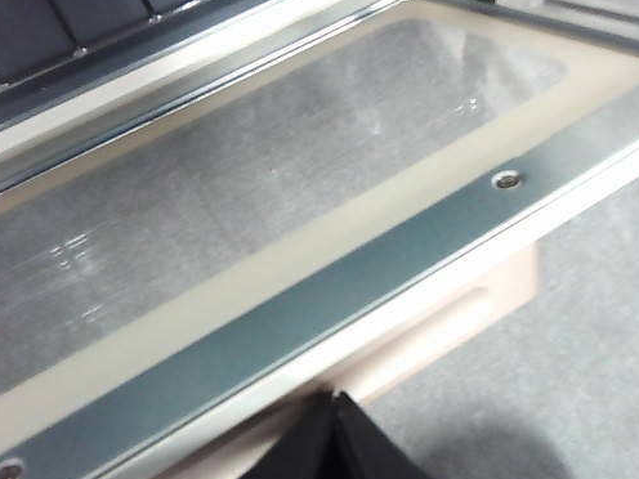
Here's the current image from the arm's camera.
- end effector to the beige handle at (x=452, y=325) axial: 25 mm
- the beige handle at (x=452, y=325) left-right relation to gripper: right
